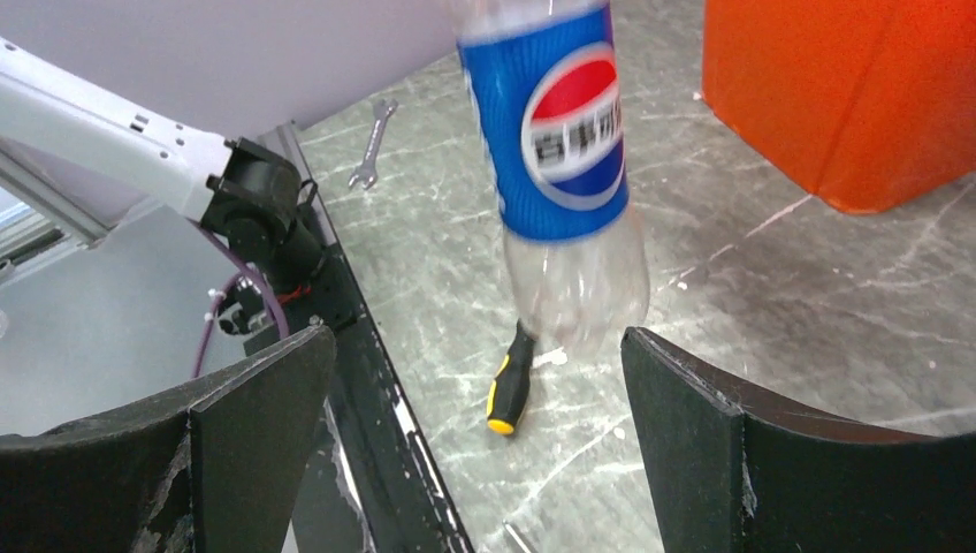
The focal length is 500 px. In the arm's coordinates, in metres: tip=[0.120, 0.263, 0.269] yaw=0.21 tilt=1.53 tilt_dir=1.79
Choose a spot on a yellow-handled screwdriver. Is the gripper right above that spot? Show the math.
Yellow-handled screwdriver: pixel (510, 385)
Where the gripper would land: (578, 519)
Offset right in the image: about -0.040 m
Offset up in the image: about 0.091 m
Image right, in the arm's axes = (cos(yaw), sin(yaw)) = (cos(0.21), sin(0.21)) = (0.978, 0.208)
Image up, in the arm's axes = (-sin(yaw), cos(yaw)) = (-0.208, 0.978)
Move = offset right * image right + offset up * image up = -0.040 * (0.978, 0.208) + 0.091 * (-0.208, 0.978) = (-0.058, 0.081) m
New position = tip + move = (0.120, 0.263) + (-0.058, 0.081) = (0.062, 0.344) m
Distance to move = sqrt((-0.058)^2 + 0.081^2) = 0.100 m
Lined up (within 0.02 m)? 0.100 >= 0.02, so no
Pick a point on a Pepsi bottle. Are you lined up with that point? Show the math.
Pepsi bottle: pixel (533, 43)
Where the gripper would land: (578, 519)
Offset right in the image: about 0.029 m (measured parallel to the ground, though from here the point appears left of the landing spot)
Offset up in the image: about 0.070 m
Image right, in the arm's axes = (cos(yaw), sin(yaw)) = (cos(0.21), sin(0.21)) = (0.978, 0.208)
Image up, in the arm's axes = (-sin(yaw), cos(yaw)) = (-0.208, 0.978)
Move = offset right * image right + offset up * image up = 0.029 * (0.978, 0.208) + 0.070 * (-0.208, 0.978) = (0.014, 0.074) m
New position = tip + move = (0.120, 0.263) + (0.014, 0.074) = (0.134, 0.337) m
Distance to move = sqrt(0.014^2 + 0.074^2) = 0.075 m
Lined up (within 0.02 m)? 0.075 >= 0.02, so no
